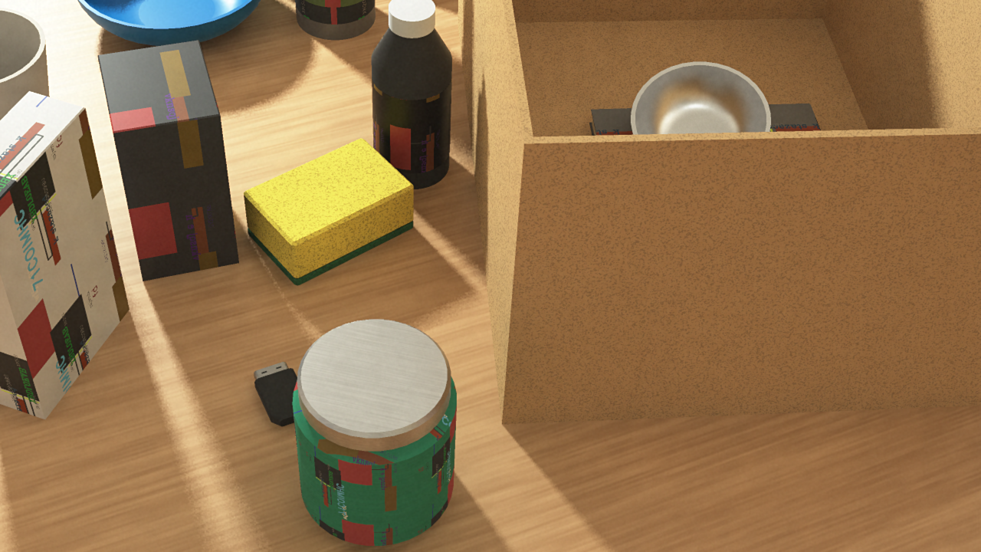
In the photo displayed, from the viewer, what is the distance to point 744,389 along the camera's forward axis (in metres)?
0.82

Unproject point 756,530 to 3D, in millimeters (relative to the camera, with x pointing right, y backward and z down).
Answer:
(150, -779, 143)

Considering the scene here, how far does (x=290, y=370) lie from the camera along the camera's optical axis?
0.83 metres

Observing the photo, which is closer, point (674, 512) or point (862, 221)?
point (862, 221)

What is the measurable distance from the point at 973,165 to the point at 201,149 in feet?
1.43

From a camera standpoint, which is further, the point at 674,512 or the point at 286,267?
the point at 286,267

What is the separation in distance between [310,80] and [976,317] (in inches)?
20.19

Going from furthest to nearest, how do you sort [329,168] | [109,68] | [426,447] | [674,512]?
[329,168] > [109,68] > [674,512] > [426,447]

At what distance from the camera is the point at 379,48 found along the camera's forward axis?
0.90 meters

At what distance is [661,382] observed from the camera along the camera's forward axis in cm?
80.6

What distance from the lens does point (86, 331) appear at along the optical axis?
82.6 centimetres

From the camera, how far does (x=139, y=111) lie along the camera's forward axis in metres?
0.81

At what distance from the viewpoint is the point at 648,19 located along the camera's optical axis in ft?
3.62

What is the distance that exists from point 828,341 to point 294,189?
1.152ft

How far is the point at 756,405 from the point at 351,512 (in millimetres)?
257

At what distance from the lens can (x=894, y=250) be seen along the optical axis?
2.429ft

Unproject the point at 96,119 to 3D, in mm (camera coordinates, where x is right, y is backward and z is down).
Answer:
(-284, -998, -113)
